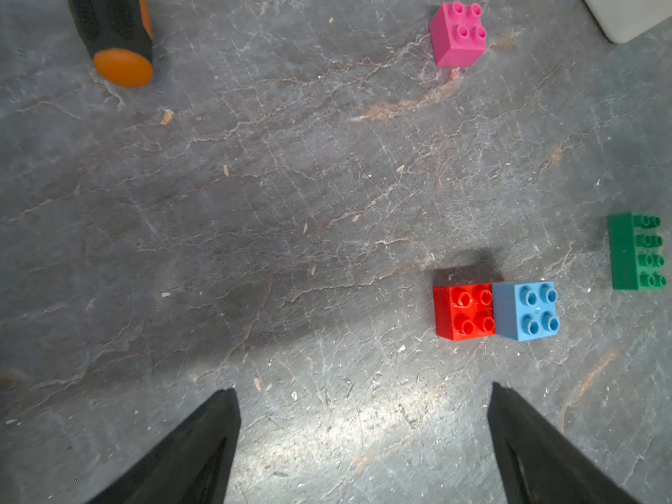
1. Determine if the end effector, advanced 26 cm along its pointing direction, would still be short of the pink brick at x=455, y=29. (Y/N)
N
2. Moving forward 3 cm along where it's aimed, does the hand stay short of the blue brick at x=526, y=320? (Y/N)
Y
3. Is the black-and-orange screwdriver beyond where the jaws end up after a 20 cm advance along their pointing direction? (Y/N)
N
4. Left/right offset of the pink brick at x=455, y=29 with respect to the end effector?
right: 6.7 cm
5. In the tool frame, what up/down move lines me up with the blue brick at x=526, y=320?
down: 2.4 cm
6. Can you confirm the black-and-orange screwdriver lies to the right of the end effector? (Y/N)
N
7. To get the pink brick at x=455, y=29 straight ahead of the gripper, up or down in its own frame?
up
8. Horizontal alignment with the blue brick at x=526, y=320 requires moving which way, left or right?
right
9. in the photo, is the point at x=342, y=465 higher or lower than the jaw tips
lower
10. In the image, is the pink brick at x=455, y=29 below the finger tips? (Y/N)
N
